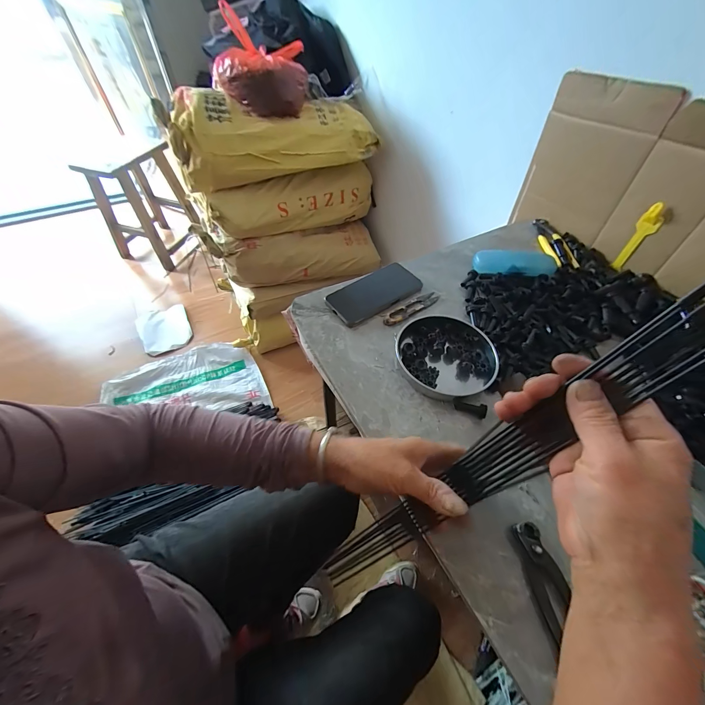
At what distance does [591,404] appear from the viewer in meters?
0.196

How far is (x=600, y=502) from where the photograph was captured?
0.166 meters

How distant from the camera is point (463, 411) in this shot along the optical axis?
40.5 centimetres

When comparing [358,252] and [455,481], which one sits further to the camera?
[358,252]

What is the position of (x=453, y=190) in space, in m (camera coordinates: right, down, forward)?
(0.577, -0.930, 1.744)

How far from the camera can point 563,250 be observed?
641 millimetres

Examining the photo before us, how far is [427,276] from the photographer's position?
1.885 feet

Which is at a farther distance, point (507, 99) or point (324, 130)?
point (507, 99)

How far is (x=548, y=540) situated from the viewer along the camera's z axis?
0.325 metres

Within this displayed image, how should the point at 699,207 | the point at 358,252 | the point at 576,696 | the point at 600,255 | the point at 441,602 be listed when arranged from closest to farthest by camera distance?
the point at 576,696
the point at 699,207
the point at 600,255
the point at 441,602
the point at 358,252

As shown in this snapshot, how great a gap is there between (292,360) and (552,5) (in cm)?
171.8

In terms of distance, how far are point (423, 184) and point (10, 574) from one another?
1.985 meters

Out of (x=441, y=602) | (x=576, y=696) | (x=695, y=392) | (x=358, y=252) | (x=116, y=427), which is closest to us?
(x=576, y=696)

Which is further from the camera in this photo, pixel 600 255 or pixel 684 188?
pixel 600 255

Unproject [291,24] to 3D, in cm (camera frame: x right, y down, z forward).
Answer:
(-25.3, -136.8, 127.1)

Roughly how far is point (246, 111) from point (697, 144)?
3.815 feet

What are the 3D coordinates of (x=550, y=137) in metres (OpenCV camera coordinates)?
(0.417, -0.454, 0.641)

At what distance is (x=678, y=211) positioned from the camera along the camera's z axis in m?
0.520

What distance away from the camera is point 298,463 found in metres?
0.303

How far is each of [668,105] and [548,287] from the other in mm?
326

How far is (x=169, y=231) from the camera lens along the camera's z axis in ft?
7.772

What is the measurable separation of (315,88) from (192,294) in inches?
50.29

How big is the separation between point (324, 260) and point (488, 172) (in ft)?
3.489
